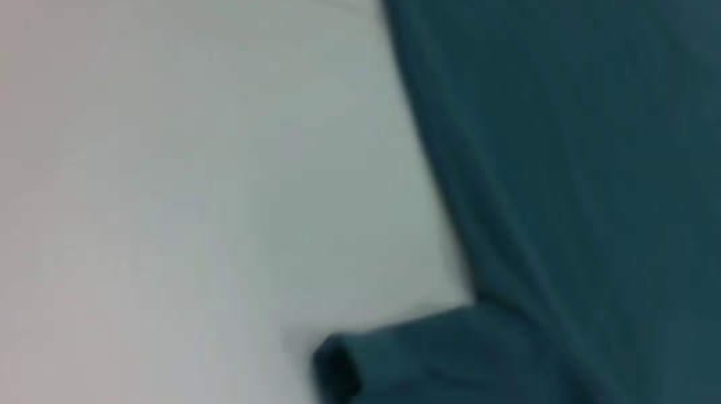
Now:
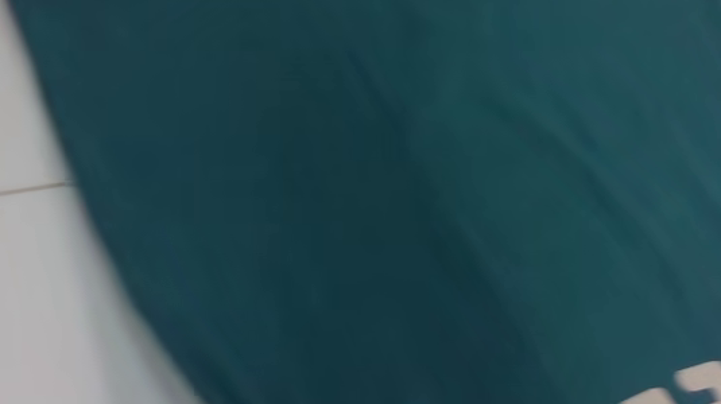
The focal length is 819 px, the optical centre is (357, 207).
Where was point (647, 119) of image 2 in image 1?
out of view
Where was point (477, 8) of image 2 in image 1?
out of view
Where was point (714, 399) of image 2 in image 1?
out of view
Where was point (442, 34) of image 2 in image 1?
[703, 63]
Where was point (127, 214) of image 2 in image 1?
[427, 59]
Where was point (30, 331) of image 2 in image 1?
[336, 101]
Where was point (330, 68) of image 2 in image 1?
[607, 41]
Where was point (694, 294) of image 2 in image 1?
out of view
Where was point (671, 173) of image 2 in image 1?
out of view
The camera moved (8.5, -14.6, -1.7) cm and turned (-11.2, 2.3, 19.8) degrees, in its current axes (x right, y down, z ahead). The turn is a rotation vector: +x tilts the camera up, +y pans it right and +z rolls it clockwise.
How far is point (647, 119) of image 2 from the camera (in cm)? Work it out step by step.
In image 1: out of view, so can't triangulate
Estimated depth ≈ 52.5 cm
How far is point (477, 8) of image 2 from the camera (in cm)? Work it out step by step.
In image 1: out of view, so can't triangulate
Estimated depth ≈ 54.2 cm
